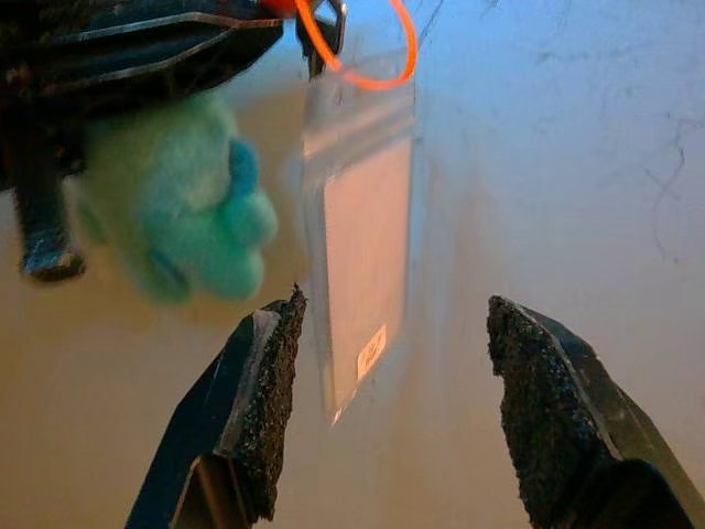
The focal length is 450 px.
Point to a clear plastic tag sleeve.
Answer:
(365,252)

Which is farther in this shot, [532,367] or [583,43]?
[583,43]

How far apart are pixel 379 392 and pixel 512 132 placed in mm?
139

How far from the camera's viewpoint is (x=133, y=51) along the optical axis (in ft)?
0.341

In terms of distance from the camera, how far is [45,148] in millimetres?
112

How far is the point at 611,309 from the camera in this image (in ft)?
0.685

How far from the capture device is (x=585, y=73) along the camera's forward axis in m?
0.175

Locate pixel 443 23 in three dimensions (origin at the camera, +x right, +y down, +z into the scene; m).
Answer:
(0.035, -0.091, 0.171)

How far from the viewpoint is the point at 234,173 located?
144 millimetres

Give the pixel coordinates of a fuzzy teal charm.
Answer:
(182, 216)

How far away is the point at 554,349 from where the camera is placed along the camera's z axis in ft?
0.275

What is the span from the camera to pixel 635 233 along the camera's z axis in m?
0.196

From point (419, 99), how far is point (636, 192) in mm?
101

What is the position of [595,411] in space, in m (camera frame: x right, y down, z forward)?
(0.039, 0.024, 0.071)

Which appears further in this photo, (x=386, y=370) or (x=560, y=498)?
(x=386, y=370)

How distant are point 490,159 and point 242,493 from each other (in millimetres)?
162

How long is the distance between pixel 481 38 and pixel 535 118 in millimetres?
39

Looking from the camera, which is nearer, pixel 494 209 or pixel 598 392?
pixel 598 392

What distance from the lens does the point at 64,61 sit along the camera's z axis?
101 mm
